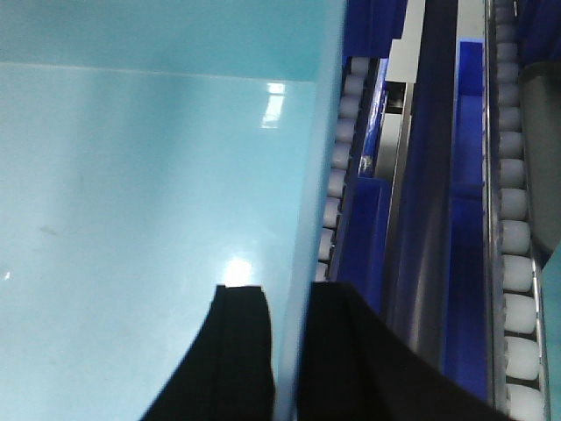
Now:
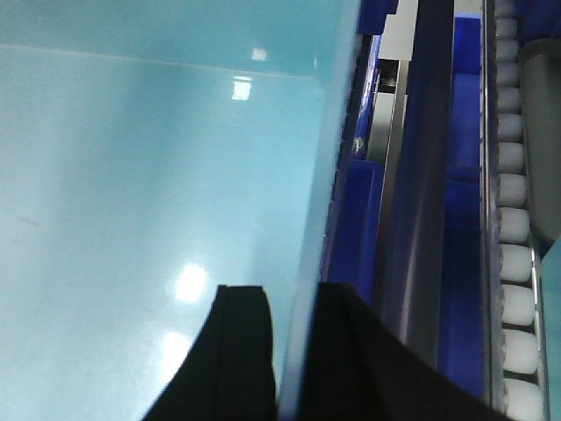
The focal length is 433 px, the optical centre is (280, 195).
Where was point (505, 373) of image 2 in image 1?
[507, 379]
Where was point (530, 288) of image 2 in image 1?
[532, 297]
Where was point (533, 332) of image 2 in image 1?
[534, 340]
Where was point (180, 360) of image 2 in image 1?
hidden
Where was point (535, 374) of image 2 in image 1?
[536, 379]
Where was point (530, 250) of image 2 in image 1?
[531, 261]
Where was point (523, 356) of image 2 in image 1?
[525, 362]
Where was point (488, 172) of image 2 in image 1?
[490, 187]
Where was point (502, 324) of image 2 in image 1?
[505, 332]
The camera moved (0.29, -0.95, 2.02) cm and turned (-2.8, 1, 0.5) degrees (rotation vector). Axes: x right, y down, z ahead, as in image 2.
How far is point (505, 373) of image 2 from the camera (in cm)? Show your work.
Same point in image 1: (507, 379)
Lens distortion: small
Without the rotation = (507, 379) rotated by (2.8, -1, -0.5) degrees = (495, 351)
Shift in y = 351 - 373 = -22 px
Pixels from centre = 351 - 195 = 156 px
Depth = (focal length × move down - pixels from centre × move ahead) / shift = (433 × (-0.95) - 156 × 2.02) / (-22) = (-411.35 - 315.12) / (-22) = -726.47 / (-22) = 33.0 cm
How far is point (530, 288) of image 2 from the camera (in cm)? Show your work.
Same point in image 1: (532, 297)
Lens distortion: small
Without the rotation = (532, 297) rotated by (2.8, -1, -0.5) degrees = (520, 272)
Shift in y = 272 - 288 = -16 px
Pixels from centre = 272 - 195 = 77 px
Depth = (focal length × move down - pixels from centre × move ahead) / shift = (433 × (-0.95) - 77 × 2.02) / (-16) = (-411.35 - 155.54) / (-16) = -566.89 / (-16) = 35.4 cm
